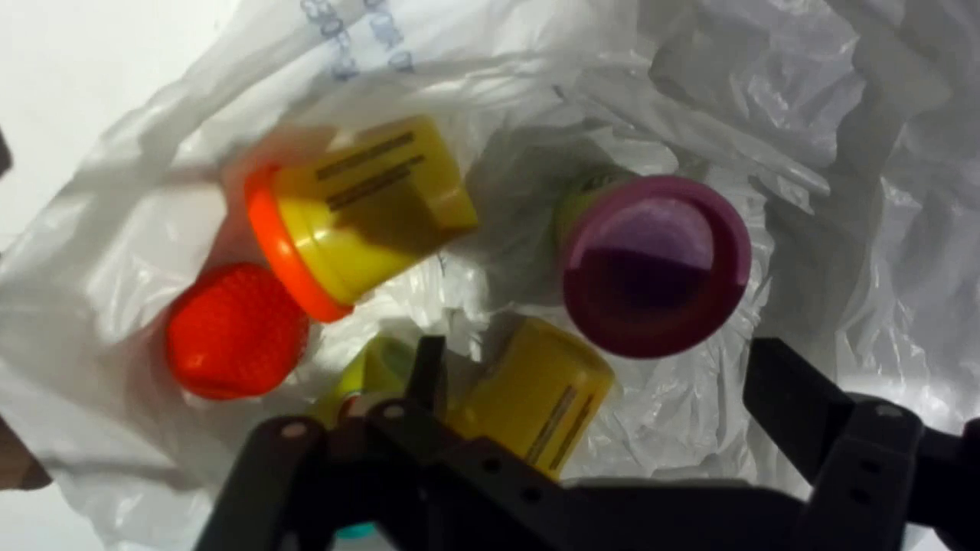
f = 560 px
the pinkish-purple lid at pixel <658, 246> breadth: 51 millimeters
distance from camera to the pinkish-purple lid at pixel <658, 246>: 153 millimeters
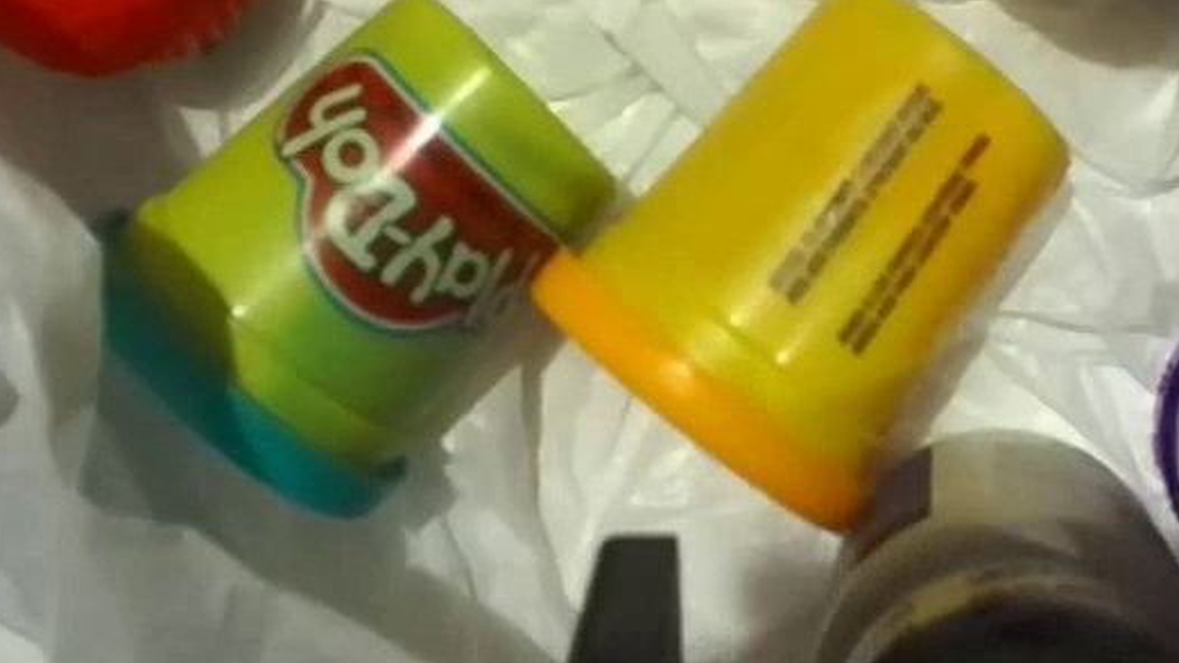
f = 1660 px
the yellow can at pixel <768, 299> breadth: 39 millimeters
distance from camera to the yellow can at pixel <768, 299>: 191 millimeters
